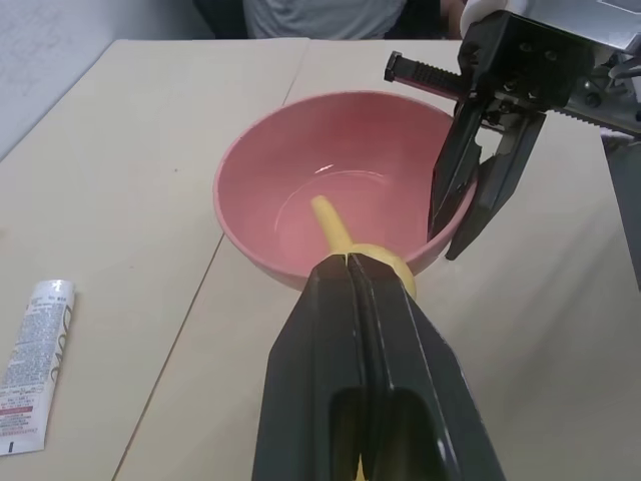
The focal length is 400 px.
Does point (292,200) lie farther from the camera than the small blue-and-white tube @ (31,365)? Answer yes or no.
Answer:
No.
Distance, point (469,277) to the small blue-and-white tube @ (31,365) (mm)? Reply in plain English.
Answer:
distance from point (469,277) to the small blue-and-white tube @ (31,365) is roughly 369mm
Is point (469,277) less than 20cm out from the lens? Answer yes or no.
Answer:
No.
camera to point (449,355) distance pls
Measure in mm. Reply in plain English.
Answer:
Point (449,355) appears at a camera distance of 63mm.
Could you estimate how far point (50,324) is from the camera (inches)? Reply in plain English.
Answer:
From where the picture was taken, point (50,324) is about 13.2in away.
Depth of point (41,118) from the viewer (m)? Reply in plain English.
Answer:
In camera coordinates, point (41,118) has a depth of 0.584m.
